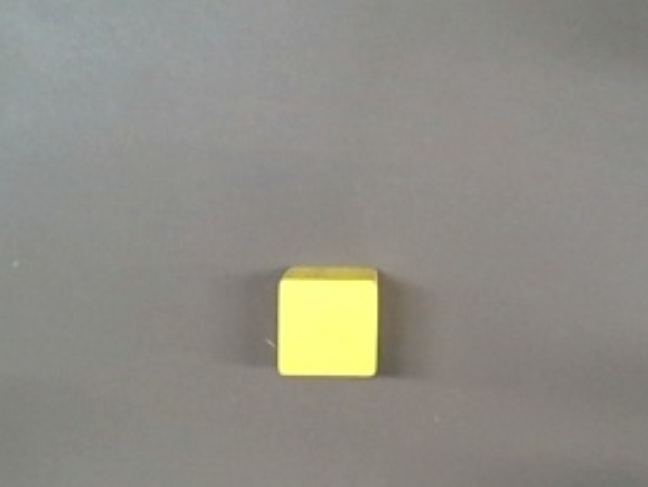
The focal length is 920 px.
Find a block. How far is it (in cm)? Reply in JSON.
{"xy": [328, 321], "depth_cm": 45.4}
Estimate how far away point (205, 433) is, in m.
0.517
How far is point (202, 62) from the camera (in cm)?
49.2
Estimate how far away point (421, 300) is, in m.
0.503
